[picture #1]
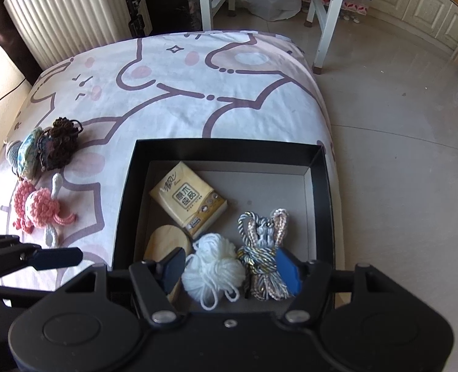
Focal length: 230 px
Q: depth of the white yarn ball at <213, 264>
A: 196 mm.
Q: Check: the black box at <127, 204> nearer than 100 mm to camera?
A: Nope.
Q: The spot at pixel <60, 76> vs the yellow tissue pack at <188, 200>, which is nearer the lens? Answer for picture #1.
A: The yellow tissue pack at <188, 200>.
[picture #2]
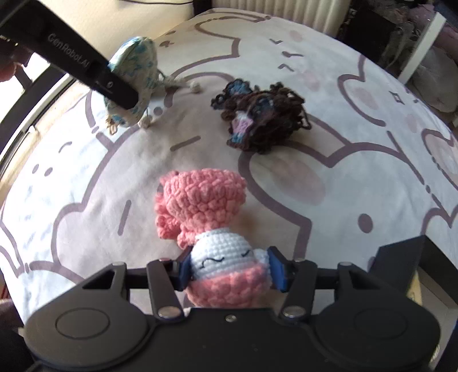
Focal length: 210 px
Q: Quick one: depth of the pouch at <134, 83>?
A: 145 mm.
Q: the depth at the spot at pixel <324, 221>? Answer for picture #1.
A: 206 mm.
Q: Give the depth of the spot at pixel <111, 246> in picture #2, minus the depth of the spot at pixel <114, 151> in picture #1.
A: -119 mm.
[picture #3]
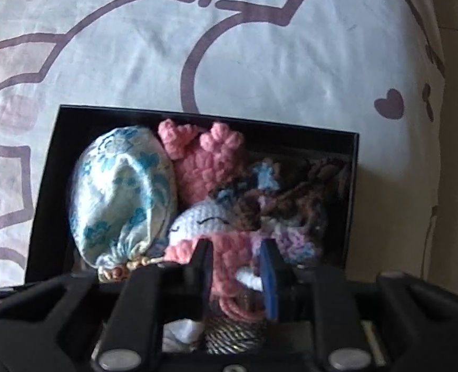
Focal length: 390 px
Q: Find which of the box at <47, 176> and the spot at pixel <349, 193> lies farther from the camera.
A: The box at <47, 176>.
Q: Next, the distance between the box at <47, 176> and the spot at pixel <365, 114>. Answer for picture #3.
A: 233 mm.
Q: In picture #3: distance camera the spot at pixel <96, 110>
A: 242 mm.
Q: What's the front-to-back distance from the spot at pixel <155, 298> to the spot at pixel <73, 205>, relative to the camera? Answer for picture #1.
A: 206 mm.
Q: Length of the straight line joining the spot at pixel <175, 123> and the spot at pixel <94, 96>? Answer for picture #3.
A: 126 mm.
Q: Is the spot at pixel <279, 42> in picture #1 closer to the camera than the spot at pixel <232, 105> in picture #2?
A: Nope.
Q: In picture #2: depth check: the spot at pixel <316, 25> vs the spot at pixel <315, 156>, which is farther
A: The spot at pixel <316, 25>.
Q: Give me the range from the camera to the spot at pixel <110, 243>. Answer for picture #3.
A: 245 mm.
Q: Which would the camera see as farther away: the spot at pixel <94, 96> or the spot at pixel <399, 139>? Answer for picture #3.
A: The spot at pixel <94, 96>.
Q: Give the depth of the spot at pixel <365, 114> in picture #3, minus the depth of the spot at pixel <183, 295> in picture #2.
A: 112 mm.
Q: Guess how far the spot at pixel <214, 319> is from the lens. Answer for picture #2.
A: 54 mm.
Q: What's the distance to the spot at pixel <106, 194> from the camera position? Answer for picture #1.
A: 274 mm.
